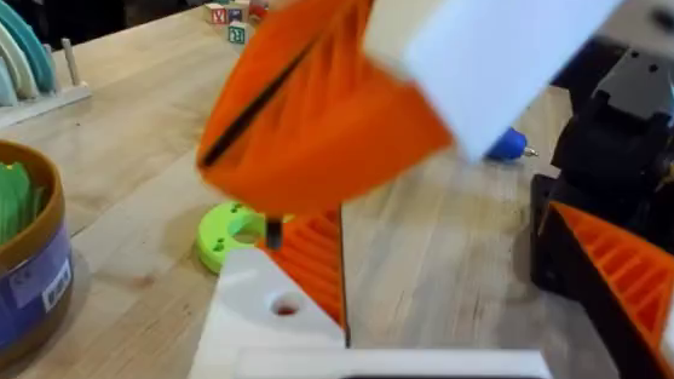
Query: Find the real distance, not the image one, between the point at (593,280) and the point at (484,375). (in inches)
Result: 2.3
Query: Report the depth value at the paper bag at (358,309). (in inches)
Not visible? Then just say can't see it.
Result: can't see it
Query: quick q: the bucket at (13,298) under 13 inches from the cam? Not visible? Then just say can't see it.
Result: yes
Query: At which pixel can you see the lime-green disc, and how far away, in inches? Not visible? Then just say can't see it.
Result: (231,233), 15.5 inches
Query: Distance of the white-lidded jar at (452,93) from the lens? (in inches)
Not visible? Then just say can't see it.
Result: can't see it
Query: So how far away from us is the point at (44,53) in this picture? (in inches)
Result: 19.5
